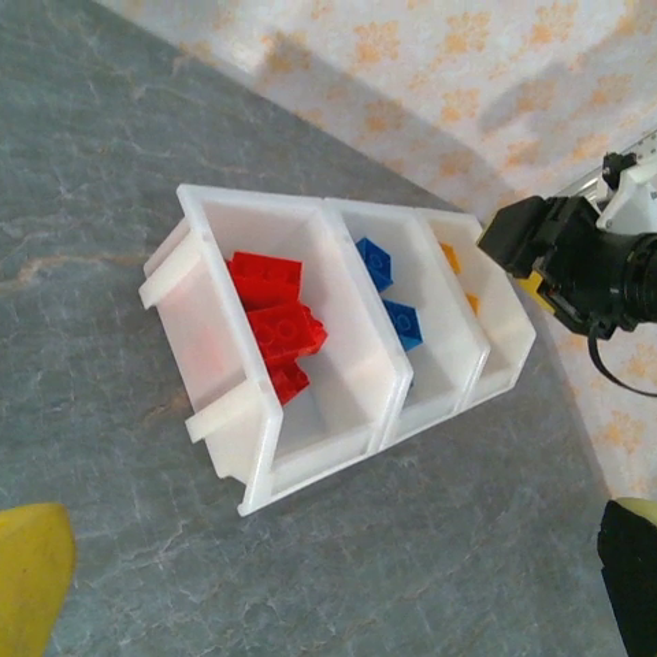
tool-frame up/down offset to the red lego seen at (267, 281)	5.2 cm down.
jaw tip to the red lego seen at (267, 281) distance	26.8 cm.
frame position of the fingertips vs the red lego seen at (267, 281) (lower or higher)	Lower.
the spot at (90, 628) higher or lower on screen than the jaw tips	Lower.
